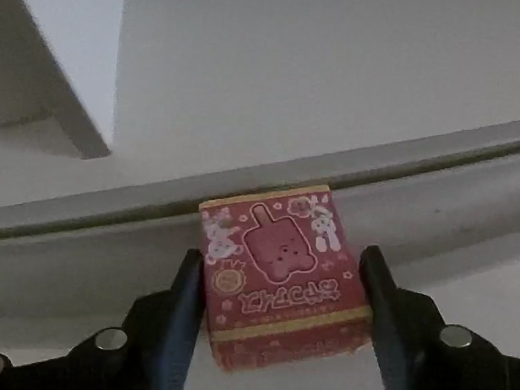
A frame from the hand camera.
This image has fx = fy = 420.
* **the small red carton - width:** 0.04 meters
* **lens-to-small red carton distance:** 0.11 meters
